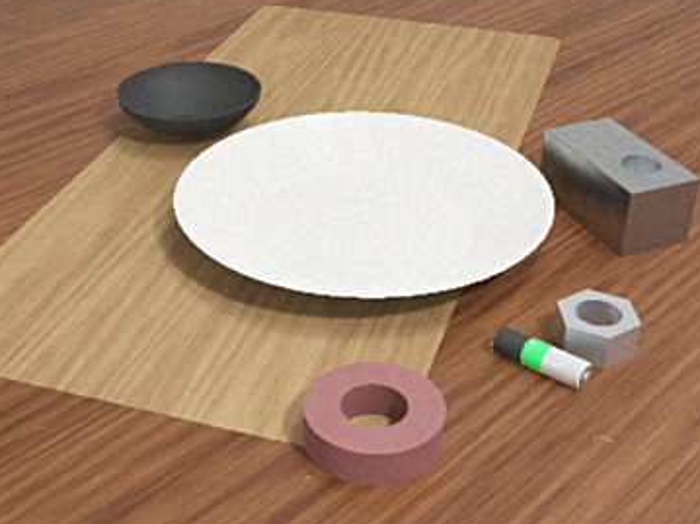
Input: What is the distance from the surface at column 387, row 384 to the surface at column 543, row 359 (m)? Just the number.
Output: 0.087
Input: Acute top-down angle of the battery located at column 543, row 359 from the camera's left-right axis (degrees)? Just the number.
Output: 38
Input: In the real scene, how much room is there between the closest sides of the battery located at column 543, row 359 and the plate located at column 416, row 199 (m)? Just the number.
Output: 0.030
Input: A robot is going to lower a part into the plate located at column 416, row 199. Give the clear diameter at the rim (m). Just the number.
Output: 0.223
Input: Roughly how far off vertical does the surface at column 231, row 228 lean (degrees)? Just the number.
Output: 63
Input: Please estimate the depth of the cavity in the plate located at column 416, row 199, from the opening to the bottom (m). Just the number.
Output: 0.023
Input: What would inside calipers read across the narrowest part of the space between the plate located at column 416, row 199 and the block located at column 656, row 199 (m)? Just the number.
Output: 0.014
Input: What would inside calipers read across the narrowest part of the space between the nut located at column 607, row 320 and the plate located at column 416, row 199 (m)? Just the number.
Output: 0.034
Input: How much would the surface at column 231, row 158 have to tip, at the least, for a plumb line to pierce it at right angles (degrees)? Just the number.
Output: 30
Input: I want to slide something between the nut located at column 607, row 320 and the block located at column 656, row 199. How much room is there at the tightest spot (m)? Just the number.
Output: 0.073
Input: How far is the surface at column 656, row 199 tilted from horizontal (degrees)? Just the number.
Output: 89
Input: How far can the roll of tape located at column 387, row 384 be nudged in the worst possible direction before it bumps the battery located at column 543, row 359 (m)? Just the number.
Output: 0.057
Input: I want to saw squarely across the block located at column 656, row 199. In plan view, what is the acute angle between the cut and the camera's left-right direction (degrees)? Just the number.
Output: 25
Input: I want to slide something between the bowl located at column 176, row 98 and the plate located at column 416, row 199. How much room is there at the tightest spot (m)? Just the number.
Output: 0.020
